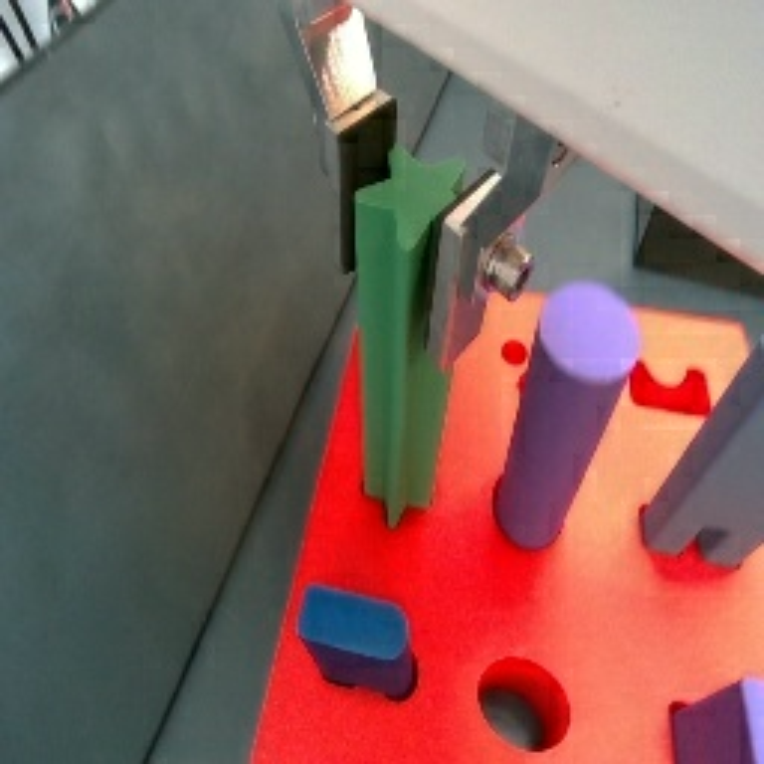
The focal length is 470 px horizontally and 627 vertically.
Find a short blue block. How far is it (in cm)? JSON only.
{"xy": [356, 640], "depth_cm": 16.4}
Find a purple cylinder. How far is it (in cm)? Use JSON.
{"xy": [586, 338], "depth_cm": 15.3}
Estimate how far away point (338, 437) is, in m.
0.26
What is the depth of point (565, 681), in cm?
19.8
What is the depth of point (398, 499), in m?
0.21
